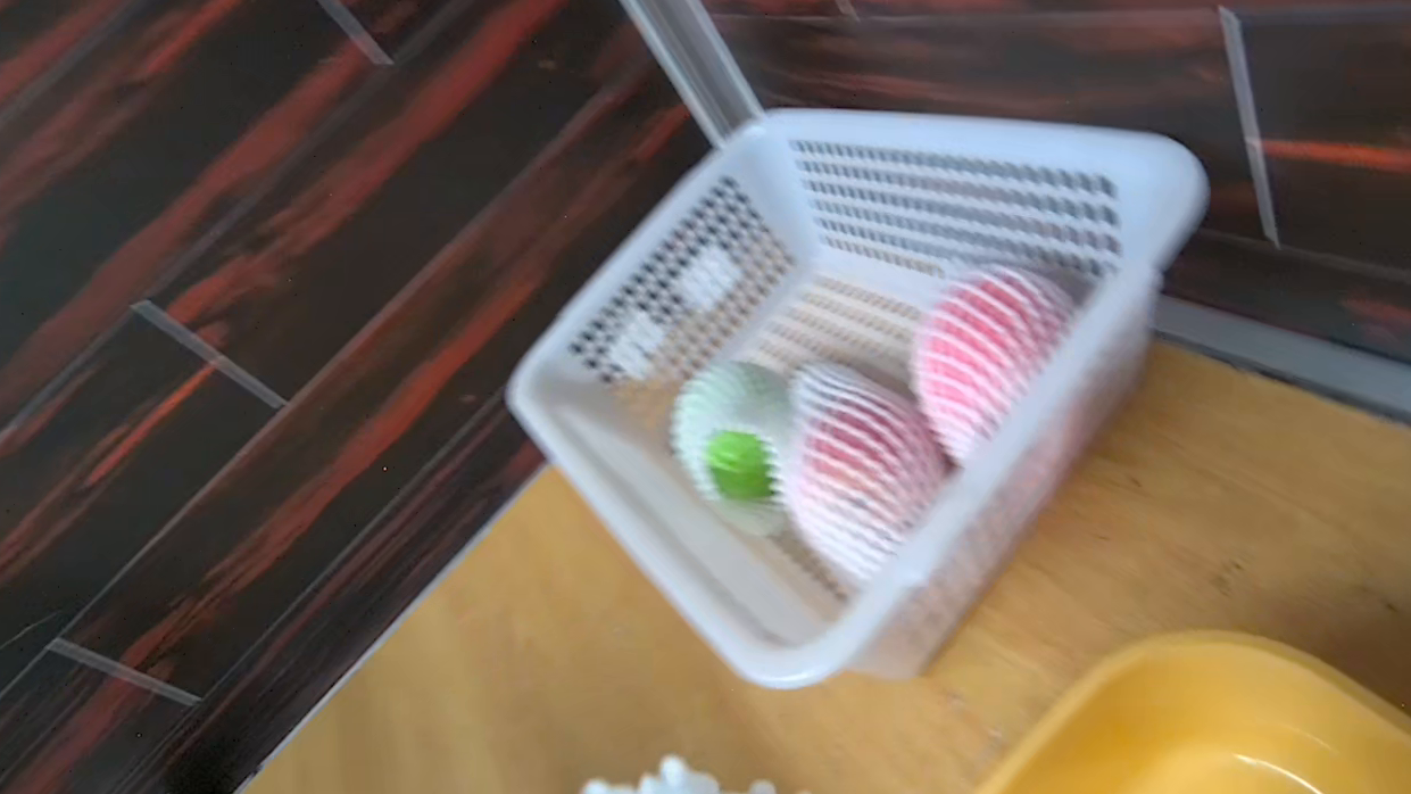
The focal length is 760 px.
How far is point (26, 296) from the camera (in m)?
0.497
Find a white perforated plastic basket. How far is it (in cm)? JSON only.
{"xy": [796, 249], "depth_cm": 58.3}
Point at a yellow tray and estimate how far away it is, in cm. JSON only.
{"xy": [1213, 761], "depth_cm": 26.5}
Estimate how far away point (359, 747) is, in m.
0.550
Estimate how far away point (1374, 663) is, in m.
0.266
